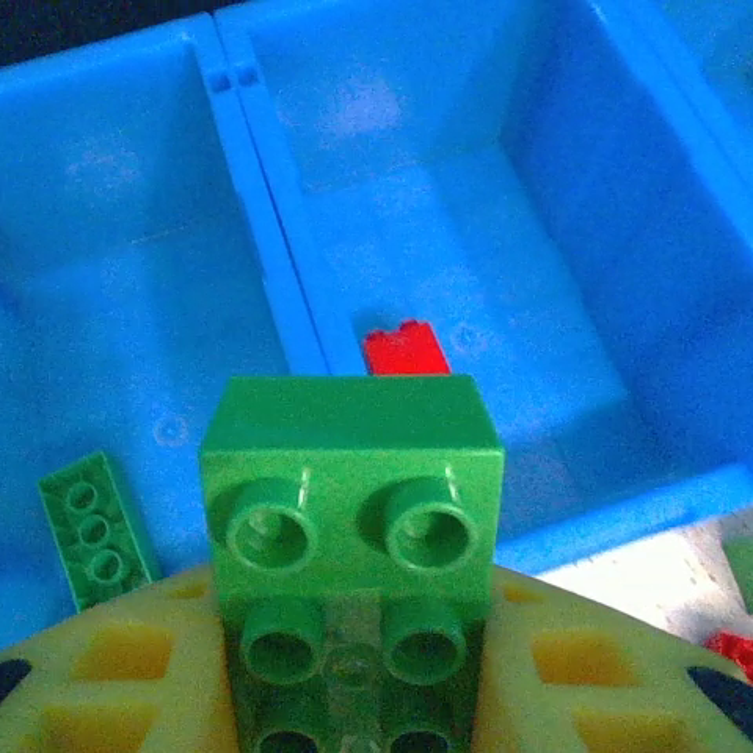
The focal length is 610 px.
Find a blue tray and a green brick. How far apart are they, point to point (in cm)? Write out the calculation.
Blue tray: at (496, 171), depth ≈ 33.9 cm
Green brick: at (102, 545), depth ≈ 26.0 cm
Offset in the image plane ≈ 26.4 cm
Depth offset = 33.9 − 26.0 = 7.9 cm
Straight-line distance = √(offset in the image plane² + depth offset²) = √(26.4² + 7.9²) = 27.6 cm
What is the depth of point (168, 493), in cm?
28.4
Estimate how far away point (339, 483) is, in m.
0.064
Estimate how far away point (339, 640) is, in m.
0.072
